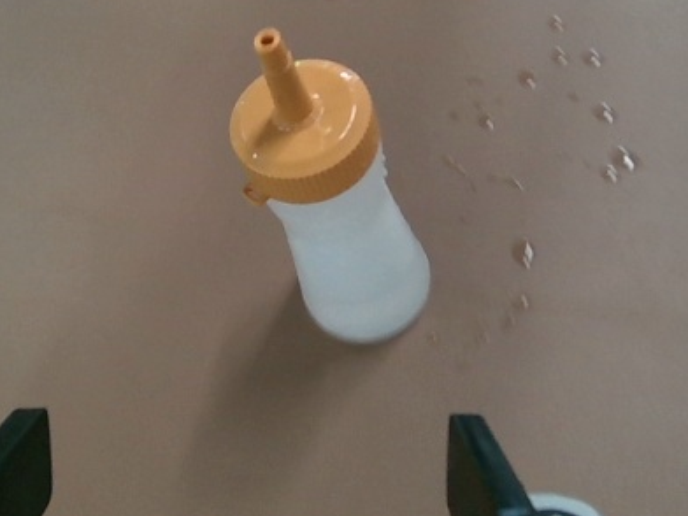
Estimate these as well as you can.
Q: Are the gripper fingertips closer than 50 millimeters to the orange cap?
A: No
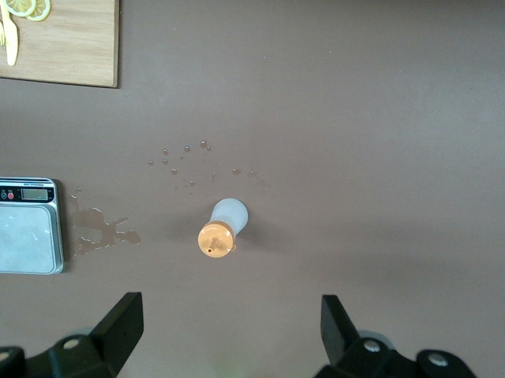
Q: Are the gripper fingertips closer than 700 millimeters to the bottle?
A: Yes
